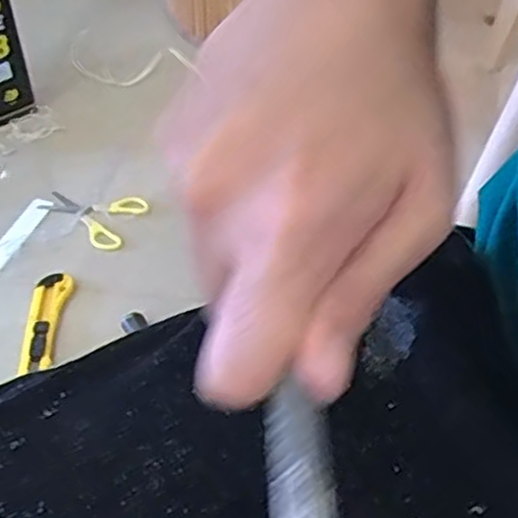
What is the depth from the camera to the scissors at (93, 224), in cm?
82.7
